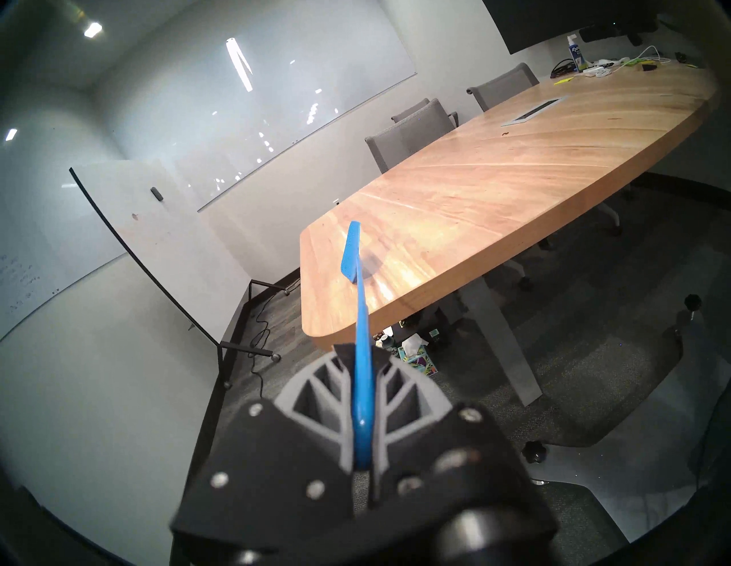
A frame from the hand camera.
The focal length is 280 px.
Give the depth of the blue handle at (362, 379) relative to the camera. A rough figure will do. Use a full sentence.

The blue handle at (362, 379) sits 11cm from the camera.

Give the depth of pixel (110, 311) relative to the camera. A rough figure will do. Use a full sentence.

Pixel (110, 311) sits 141cm from the camera.

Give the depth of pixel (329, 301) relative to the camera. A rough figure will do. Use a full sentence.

Pixel (329, 301) sits 47cm from the camera.

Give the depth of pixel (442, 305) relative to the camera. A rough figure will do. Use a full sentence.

Pixel (442, 305) sits 129cm from the camera.

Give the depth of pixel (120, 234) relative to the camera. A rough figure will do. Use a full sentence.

Pixel (120, 234) sits 145cm from the camera.

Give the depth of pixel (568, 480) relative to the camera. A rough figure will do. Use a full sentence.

Pixel (568, 480) sits 55cm from the camera.

